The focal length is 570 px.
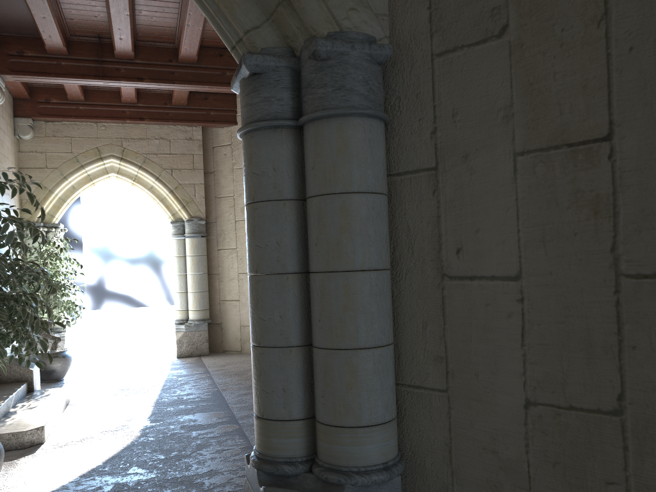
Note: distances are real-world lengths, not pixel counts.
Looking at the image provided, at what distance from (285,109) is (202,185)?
225 inches

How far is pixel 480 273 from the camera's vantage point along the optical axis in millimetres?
1637

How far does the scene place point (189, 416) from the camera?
4.22 metres

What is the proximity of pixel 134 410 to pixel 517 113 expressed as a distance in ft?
12.8

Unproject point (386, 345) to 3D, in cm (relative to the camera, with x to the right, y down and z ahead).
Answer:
(18, 22, 174)

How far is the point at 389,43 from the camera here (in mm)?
1830

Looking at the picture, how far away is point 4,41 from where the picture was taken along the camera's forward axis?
515 centimetres

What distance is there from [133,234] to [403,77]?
7706 mm

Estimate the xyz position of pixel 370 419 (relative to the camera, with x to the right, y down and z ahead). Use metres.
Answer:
(0.13, 0.44, 1.69)

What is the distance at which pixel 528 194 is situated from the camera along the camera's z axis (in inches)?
60.2

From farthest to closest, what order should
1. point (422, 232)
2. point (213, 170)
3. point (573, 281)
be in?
point (213, 170) > point (422, 232) > point (573, 281)

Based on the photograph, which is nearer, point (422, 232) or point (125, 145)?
point (422, 232)

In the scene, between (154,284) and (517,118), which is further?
(154,284)

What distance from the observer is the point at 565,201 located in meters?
1.46

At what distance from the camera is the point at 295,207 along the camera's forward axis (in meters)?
1.79

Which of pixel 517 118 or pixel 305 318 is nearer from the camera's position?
pixel 517 118

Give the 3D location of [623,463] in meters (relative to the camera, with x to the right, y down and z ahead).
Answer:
(0.72, 0.47, 1.39)

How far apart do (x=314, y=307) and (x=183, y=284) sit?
5.86 meters

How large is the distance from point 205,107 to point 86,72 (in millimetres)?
1947

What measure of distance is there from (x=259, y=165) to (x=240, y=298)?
5642 millimetres

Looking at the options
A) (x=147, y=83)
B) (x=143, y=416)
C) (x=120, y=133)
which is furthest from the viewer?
(x=120, y=133)

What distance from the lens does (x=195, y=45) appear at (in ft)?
17.1

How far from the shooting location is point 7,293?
2819 millimetres
